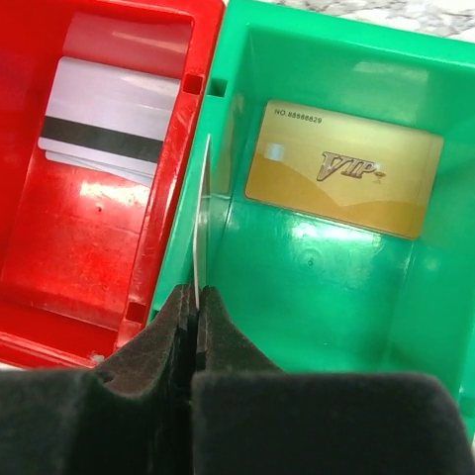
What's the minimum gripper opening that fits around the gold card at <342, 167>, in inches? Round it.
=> 2
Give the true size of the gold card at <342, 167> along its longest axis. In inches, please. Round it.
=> 4
